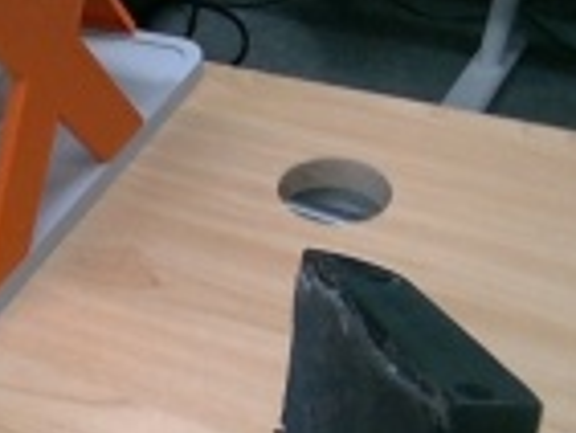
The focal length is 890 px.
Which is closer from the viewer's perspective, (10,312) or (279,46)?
(10,312)

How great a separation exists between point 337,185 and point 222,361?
121mm

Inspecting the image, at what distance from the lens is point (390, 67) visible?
5.945 feet

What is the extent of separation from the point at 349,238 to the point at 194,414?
4.57 inches

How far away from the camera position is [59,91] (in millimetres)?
355

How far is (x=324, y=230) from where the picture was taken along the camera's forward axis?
0.401 metres

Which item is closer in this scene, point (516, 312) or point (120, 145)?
point (516, 312)

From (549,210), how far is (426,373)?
351 millimetres

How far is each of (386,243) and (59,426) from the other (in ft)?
0.531

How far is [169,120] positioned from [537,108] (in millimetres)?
1323

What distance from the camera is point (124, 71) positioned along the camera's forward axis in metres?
0.482

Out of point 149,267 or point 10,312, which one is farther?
point 149,267

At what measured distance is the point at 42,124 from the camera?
0.346 metres

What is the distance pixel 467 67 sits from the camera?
5.659 ft

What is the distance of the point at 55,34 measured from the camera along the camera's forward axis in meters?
0.340

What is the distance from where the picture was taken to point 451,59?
1.840 metres

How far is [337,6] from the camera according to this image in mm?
1985

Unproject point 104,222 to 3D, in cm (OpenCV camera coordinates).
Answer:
(-8.3, 0.2, 39.8)

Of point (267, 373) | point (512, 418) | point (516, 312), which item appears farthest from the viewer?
point (516, 312)

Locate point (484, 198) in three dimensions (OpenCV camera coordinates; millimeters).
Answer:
(82, -7, 424)

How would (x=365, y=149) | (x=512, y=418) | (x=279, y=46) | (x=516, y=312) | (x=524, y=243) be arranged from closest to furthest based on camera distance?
(x=512, y=418)
(x=516, y=312)
(x=524, y=243)
(x=365, y=149)
(x=279, y=46)

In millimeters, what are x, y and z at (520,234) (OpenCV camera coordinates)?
(93, 9, 405)

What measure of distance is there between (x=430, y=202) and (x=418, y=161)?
3.0 centimetres
